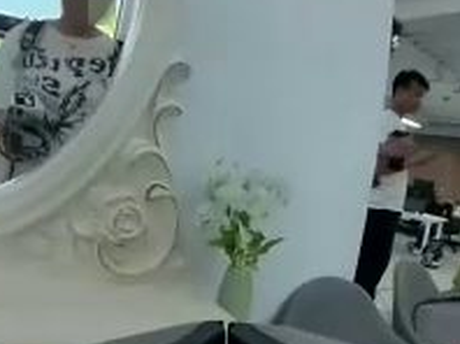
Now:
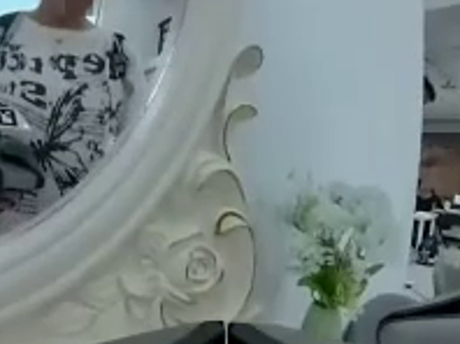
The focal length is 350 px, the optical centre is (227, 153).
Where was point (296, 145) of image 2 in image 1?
[228, 137]
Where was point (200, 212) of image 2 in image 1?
[134, 182]
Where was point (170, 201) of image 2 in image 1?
[109, 170]
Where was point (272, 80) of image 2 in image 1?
[208, 85]
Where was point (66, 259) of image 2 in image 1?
[33, 202]
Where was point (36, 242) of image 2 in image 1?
[15, 189]
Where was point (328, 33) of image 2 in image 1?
[270, 46]
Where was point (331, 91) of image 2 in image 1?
[269, 95]
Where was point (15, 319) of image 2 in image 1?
out of view
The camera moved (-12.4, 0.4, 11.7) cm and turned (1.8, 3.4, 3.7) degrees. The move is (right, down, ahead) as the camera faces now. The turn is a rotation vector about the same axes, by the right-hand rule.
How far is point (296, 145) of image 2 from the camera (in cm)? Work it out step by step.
Match in image 1: (228, 137)
Lens distortion: small
Corrected for the turn = (228, 137) rotated by (-1.8, -3.4, -3.7) degrees = (207, 149)
Shift in x = 207 - 296 = -89 px
Pixels from centre = 207 - 227 = -20 px
Depth = (focal length * move right - pixels from centre * move ahead) / shift = (350 * (-12.4) - (-20) * 11.7) / (-89) = (-4340 - (-234)) / (-89) = -4106 / (-89) = 46.1 cm
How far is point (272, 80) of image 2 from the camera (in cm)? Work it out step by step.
Match in image 1: (208, 85)
Lens distortion: small
Corrected for the turn = (208, 85) rotated by (-1.8, -3.4, -3.7) degrees = (183, 98)
Shift in x = 183 - 272 = -89 px
Pixels from centre = 183 - 227 = -44 px
Depth = (focal length * move right - pixels from centre * move ahead) / shift = (350 * (-12.4) - (-44) * 11.7) / (-89) = (-4340 - (-514.8)) / (-89) = -3825.2 / (-89) = 43.0 cm
